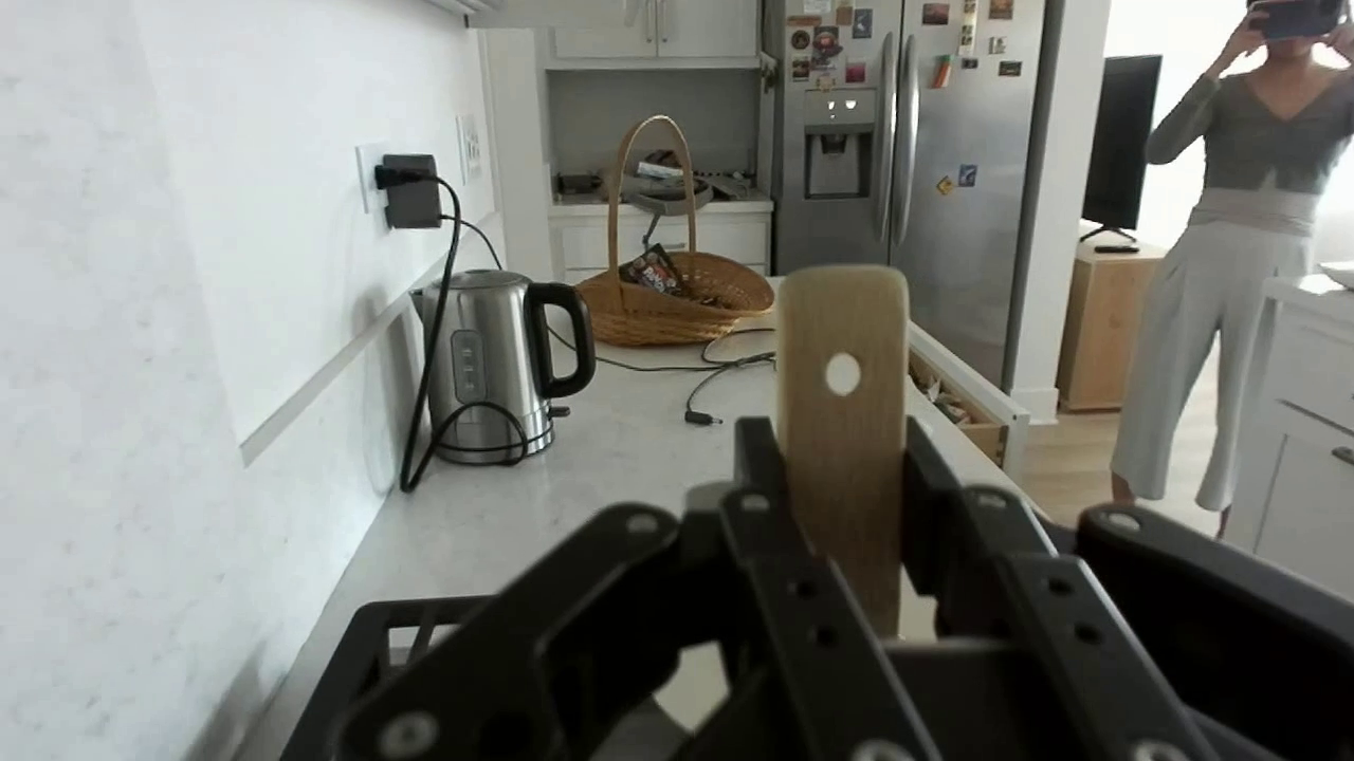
Which side of the steel refrigerator near (900, 135), right or left in the camera view, faces away from the handle near (547, 294)? Answer in JSON.
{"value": "right"}
If the steel refrigerator near (900, 135) is tapped gently on its left side as the camera sees it, so it shifts a bit, are the handle near (547, 294) and the steel refrigerator near (900, 135) further apart or closer together afterwards? Answer in JSON.
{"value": "further apart"}
